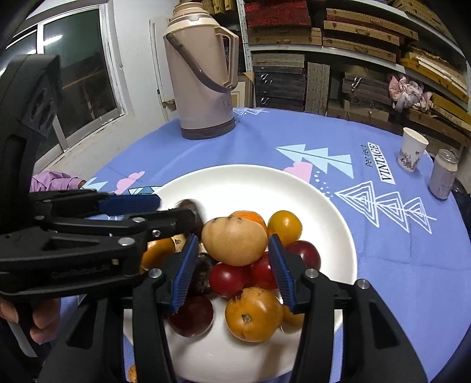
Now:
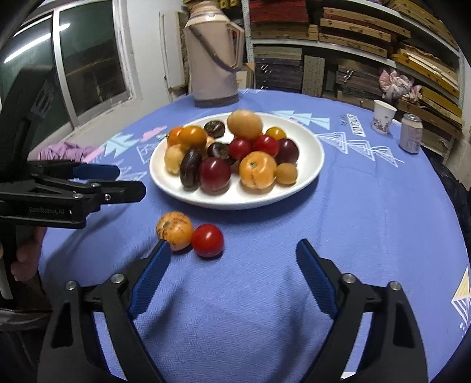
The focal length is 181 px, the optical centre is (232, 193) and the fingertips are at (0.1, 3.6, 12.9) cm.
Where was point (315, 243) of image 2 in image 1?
out of view
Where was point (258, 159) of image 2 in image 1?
[253, 310]
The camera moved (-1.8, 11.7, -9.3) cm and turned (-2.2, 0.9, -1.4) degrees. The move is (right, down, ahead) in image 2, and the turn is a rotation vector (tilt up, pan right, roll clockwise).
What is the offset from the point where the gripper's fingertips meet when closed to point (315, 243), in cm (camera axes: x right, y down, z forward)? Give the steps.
Same point in image 1: out of view, so can't triangulate
Depth by eye ≈ 16.6 cm
Right of the camera ≈ 8.4 cm
Down from the camera ≈ 5.0 cm
Offset = (right, down, depth) − fingertips = (8.4, 5.0, 16.6) − (0.1, 3.6, 12.9) = (8.3, 1.4, 3.7) cm
Would closing now pinch that exact spot? no
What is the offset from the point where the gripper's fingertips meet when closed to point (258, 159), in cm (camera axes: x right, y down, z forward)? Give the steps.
Same point in image 1: (253, 310)
Lens distortion: too large to triangulate
Depth by eye ≈ 20.3 cm
Right of the camera ≈ 2.9 cm
Down from the camera ≈ -4.0 cm
Offset = (right, down, depth) − fingertips = (2.9, -4.0, 20.3) − (0.1, 3.6, 12.9) = (2.8, -7.6, 7.4) cm
Would closing now pinch that exact spot? no
